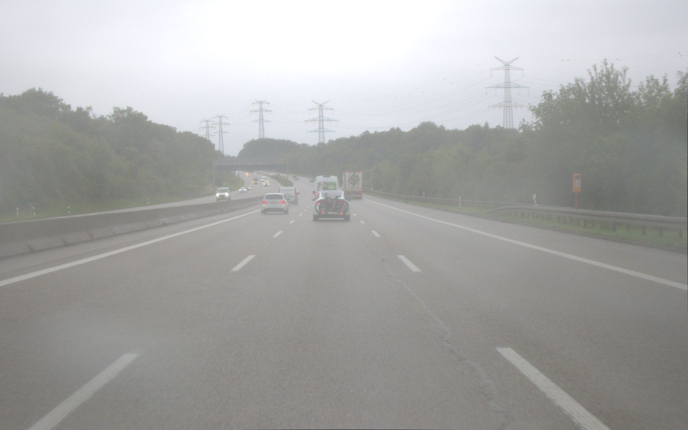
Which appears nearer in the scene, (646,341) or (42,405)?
(42,405)

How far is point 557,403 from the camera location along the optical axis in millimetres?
8931

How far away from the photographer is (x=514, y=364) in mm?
10985

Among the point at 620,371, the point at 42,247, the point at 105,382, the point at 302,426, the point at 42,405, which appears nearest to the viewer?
the point at 302,426

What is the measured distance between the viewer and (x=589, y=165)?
6231cm

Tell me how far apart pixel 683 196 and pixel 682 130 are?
3.26 metres

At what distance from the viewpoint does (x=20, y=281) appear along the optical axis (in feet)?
69.3

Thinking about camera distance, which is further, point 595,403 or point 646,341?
point 646,341

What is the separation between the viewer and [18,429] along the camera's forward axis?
7979 millimetres

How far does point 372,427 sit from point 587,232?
121ft

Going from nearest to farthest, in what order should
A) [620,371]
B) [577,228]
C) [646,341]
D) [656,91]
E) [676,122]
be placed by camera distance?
[620,371] → [646,341] → [577,228] → [676,122] → [656,91]

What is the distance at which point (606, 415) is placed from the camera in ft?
27.9

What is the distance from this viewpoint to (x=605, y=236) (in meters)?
40.9

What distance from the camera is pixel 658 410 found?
8.66m

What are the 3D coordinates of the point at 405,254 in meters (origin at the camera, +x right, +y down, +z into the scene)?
(1.55, 1.07, 29.83)

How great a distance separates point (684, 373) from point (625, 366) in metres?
0.56

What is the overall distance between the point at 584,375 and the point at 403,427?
2.87 m

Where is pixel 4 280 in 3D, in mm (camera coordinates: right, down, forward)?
(-5885, 1204, 21454)

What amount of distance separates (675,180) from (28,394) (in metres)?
46.1

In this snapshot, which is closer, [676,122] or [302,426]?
[302,426]

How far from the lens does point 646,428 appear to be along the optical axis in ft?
26.2

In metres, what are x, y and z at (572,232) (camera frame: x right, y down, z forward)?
(8.63, 0.79, 46.01)

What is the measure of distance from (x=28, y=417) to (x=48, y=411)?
0.45 feet
